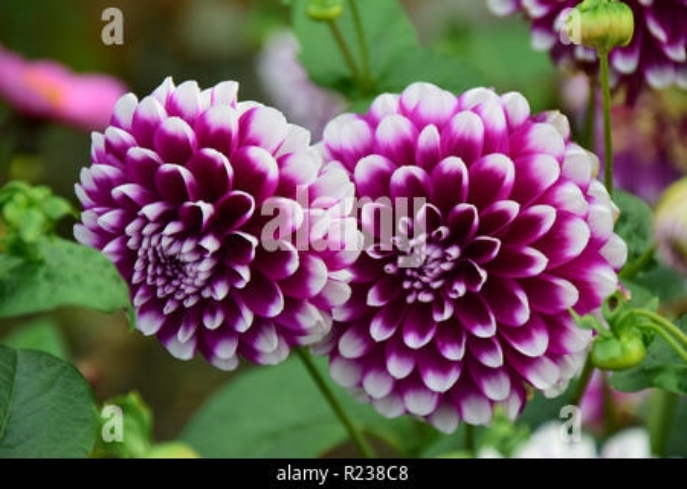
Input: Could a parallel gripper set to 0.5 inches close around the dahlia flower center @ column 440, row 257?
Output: nope
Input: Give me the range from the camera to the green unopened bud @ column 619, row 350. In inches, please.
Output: 16.2 inches
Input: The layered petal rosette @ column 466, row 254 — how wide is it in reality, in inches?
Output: 3.9 inches
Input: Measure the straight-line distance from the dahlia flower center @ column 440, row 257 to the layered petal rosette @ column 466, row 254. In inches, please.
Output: 0.3 inches
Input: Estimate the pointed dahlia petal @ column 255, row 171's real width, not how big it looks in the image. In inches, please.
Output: 0.6 inches
